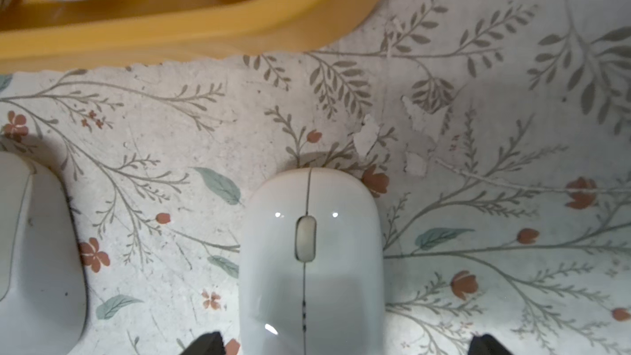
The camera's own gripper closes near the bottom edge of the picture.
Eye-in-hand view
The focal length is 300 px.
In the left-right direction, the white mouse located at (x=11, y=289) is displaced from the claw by 6 inches to the left.
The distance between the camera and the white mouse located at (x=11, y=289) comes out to 5 inches.
